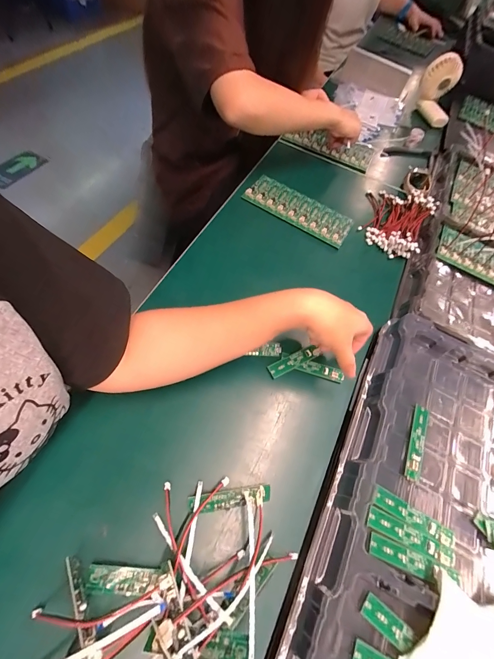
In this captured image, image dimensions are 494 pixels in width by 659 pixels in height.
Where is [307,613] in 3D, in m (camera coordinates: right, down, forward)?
(0.050, 0.235, 0.239)

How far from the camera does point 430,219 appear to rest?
20.84 inches

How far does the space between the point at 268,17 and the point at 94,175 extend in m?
1.657

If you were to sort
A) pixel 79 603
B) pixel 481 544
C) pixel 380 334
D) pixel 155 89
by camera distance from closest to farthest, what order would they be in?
pixel 79 603
pixel 481 544
pixel 380 334
pixel 155 89

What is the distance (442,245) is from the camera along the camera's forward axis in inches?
19.94

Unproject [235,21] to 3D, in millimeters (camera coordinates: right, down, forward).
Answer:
(-16, -438, 410)

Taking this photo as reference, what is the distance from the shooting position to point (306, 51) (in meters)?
0.483

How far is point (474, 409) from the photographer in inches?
13.94

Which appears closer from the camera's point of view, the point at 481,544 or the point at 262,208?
the point at 481,544

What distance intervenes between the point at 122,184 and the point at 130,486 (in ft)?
6.187

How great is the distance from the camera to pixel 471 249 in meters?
0.489

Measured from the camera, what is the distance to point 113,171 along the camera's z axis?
5.611 ft

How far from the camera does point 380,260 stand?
19.84 inches

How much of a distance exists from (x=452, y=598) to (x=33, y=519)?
37.6cm

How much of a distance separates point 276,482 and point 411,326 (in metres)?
0.254

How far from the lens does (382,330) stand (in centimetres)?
39.9

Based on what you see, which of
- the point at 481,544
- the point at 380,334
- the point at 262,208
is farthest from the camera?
the point at 262,208

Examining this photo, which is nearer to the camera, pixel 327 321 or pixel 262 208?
pixel 327 321

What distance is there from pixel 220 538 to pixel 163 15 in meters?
0.773

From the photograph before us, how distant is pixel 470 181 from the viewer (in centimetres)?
62.7

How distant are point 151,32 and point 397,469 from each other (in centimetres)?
81.1

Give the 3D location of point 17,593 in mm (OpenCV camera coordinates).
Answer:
(-196, 225, 246)

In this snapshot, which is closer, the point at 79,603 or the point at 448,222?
the point at 79,603
